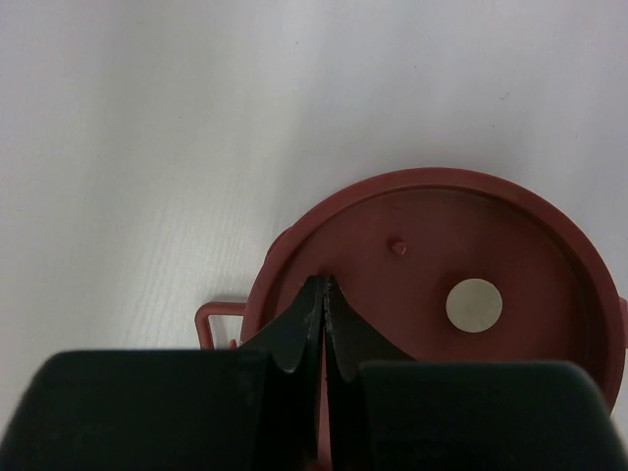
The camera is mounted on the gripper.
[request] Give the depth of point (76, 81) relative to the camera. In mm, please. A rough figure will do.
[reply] ~205 mm
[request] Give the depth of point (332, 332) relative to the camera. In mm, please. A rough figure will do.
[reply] ~90 mm
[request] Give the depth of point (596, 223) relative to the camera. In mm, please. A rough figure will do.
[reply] ~207 mm
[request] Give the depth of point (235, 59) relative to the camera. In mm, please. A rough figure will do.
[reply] ~202 mm
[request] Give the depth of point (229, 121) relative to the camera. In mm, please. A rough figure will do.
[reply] ~205 mm
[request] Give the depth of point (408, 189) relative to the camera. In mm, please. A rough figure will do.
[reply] ~141 mm
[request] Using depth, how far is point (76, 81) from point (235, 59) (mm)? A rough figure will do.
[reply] ~88 mm
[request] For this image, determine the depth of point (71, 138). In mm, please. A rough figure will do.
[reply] ~208 mm
